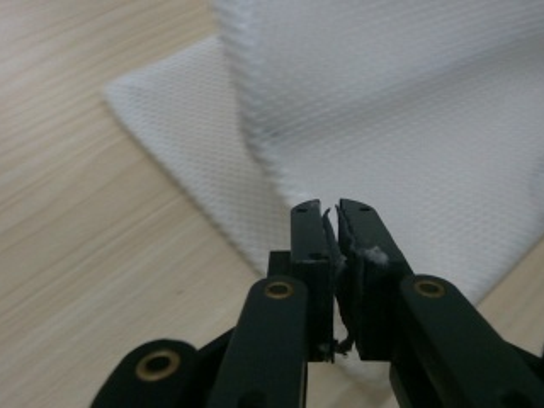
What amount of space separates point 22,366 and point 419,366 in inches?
5.75

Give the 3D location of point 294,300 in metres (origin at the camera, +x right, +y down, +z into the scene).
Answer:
(0.004, 0.018, 0.069)

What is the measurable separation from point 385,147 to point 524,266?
91mm

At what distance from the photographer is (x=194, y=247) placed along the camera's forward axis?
170 millimetres

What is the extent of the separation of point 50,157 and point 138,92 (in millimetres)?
56

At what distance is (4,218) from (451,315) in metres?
0.188

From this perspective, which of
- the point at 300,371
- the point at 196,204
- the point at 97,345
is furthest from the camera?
the point at 196,204

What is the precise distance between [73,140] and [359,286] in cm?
17.5

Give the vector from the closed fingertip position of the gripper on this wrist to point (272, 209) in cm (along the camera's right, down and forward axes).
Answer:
(-1.8, -0.5, 6.9)

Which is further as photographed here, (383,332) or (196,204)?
(196,204)

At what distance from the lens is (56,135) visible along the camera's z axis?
197 millimetres

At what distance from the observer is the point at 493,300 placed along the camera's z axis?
16.2cm

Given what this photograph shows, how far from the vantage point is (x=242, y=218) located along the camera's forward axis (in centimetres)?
17.8

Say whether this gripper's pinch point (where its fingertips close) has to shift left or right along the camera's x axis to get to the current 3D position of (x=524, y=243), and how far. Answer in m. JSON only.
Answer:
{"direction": "right", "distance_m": 0.107}

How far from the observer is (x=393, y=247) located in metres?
0.079

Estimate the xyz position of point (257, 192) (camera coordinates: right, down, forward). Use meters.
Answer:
(-0.007, -0.005, 0.185)

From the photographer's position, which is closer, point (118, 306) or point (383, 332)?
point (383, 332)

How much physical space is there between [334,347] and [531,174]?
0.177m

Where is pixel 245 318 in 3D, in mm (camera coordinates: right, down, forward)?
(-4, 20, 64)

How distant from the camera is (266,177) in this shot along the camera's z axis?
7.31 inches

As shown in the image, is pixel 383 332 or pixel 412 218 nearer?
pixel 383 332

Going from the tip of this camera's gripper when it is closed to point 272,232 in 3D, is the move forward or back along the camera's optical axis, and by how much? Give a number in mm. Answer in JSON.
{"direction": "forward", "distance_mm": 63}

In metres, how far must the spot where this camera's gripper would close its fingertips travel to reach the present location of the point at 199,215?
0.084

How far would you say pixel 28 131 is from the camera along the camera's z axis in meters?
0.197

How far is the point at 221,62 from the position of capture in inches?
8.95

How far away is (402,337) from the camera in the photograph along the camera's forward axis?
7.2 cm

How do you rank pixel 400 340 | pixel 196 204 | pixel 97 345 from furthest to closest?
1. pixel 196 204
2. pixel 97 345
3. pixel 400 340
